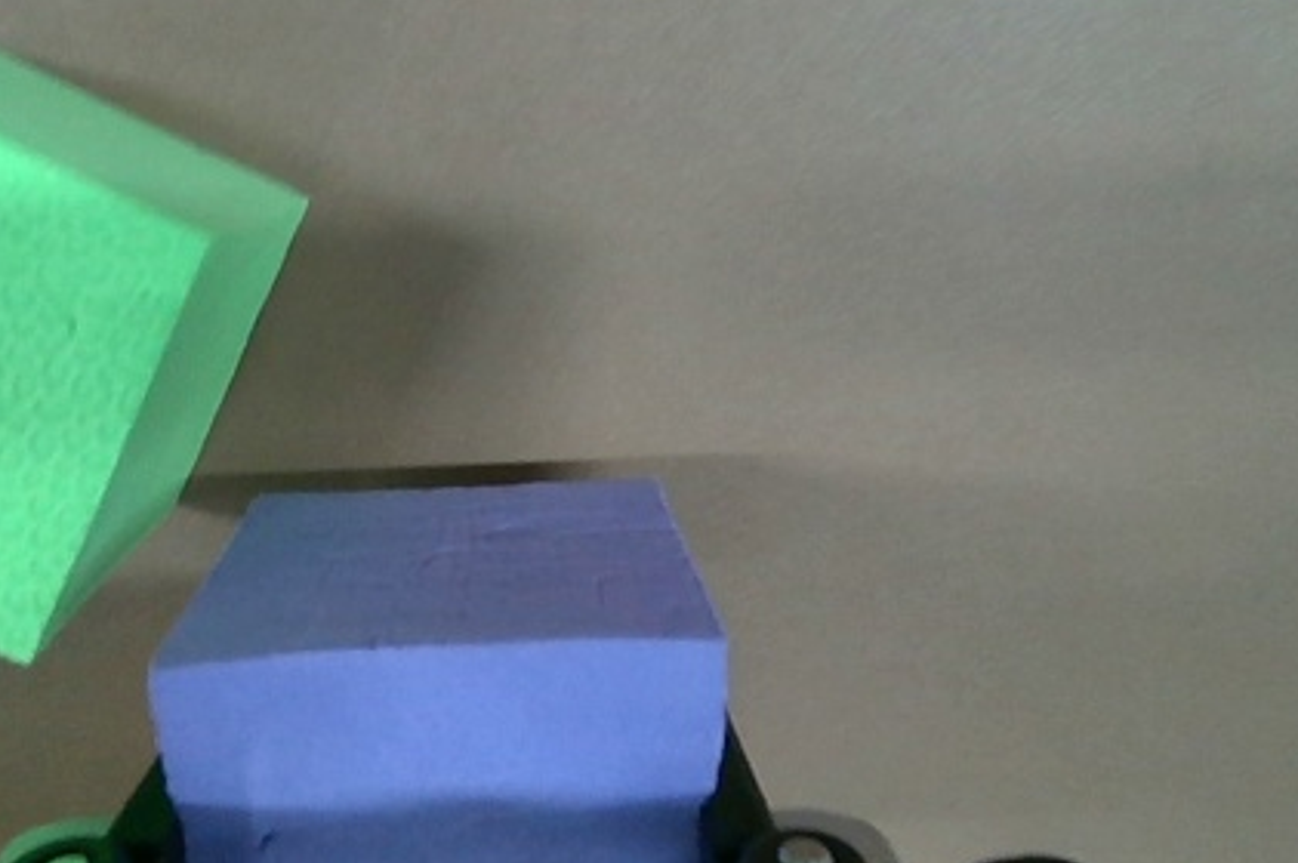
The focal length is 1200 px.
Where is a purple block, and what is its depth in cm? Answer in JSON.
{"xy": [445, 704], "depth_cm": 12.4}
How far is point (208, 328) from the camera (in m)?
0.163
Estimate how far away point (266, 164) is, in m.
0.198
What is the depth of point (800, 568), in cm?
21.0
